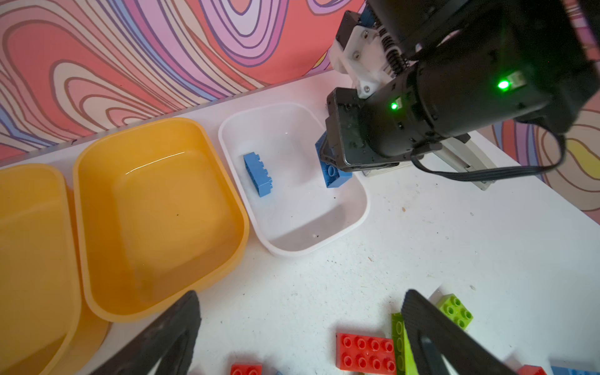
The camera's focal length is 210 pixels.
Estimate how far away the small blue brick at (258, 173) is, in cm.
33.4
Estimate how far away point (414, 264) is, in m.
0.314
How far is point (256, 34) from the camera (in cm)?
44.2
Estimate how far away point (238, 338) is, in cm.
24.6
